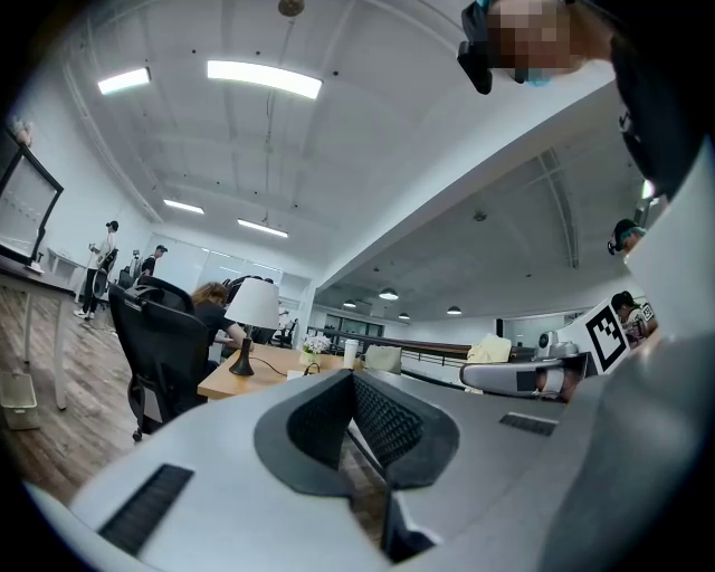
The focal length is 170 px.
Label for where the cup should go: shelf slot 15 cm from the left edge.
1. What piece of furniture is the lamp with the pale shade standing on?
A wooden desk
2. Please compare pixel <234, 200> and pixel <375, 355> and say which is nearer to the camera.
pixel <375, 355>
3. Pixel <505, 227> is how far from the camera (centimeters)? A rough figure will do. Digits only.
225
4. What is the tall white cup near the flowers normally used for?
It is normally used for holding a drink.
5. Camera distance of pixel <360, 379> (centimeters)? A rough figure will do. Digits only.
9
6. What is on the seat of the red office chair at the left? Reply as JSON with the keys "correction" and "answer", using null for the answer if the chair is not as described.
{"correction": "The office chair at the left is black, not red.", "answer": null}
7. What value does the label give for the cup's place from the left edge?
The label gives 15 cm from the left edge.
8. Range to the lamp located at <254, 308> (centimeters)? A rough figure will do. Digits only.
54
